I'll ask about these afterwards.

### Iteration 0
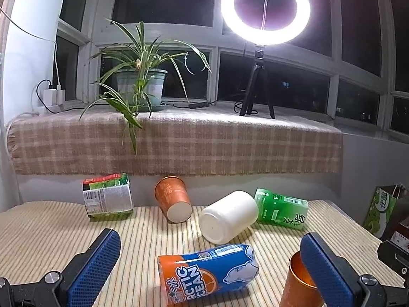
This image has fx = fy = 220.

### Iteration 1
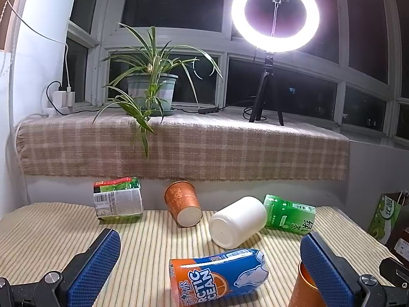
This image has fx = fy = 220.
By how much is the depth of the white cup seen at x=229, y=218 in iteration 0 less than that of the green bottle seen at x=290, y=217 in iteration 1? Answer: 6.6 centimeters.
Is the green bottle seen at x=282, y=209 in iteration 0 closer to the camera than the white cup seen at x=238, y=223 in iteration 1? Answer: No.
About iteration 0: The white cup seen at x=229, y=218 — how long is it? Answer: Roughly 11.6 centimeters.
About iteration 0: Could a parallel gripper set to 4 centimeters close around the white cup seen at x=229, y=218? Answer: No.
